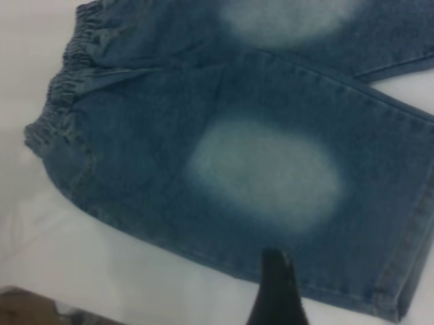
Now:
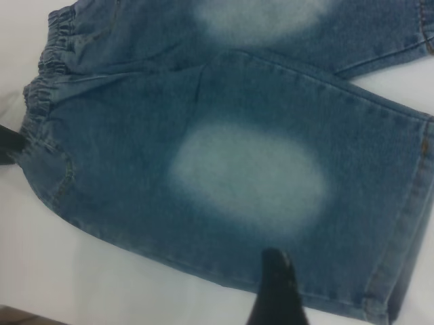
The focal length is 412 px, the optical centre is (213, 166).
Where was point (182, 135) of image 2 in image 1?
[202, 130]
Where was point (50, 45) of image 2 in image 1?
[76, 37]
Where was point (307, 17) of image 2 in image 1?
[329, 22]
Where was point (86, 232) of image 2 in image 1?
[103, 220]
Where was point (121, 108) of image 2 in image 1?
[143, 102]
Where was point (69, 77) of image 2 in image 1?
[94, 70]
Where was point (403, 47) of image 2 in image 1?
[421, 55]
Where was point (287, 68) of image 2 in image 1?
[308, 70]
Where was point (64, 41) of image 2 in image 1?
[90, 34]
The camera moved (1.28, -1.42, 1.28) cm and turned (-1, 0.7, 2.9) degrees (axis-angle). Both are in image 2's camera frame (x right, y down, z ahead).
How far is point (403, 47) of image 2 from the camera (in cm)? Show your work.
Match in image 1: (421, 55)
Lens distortion: small
Without the rotation = (421, 55) rotated by (1, -0.7, -2.9) degrees = (410, 38)
Shift in y = 38 − 47 = -9 px, too small to triangulate
Estimated depth ≈ 39.8 cm
